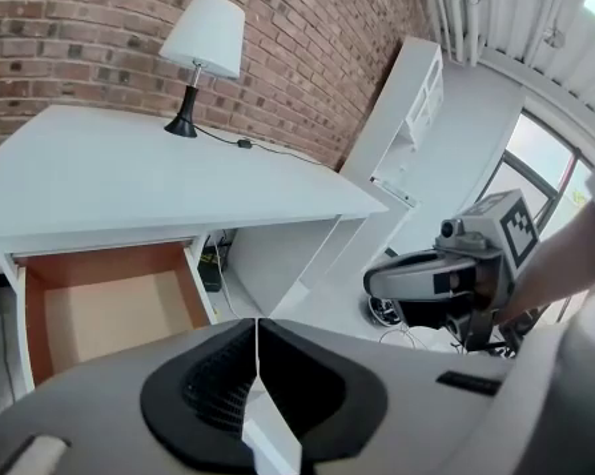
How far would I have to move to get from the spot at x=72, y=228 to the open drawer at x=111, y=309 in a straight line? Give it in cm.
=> roughly 25.9 cm
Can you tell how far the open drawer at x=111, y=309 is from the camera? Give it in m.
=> roughly 0.274 m
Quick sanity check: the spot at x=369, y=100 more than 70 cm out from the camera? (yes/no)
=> yes
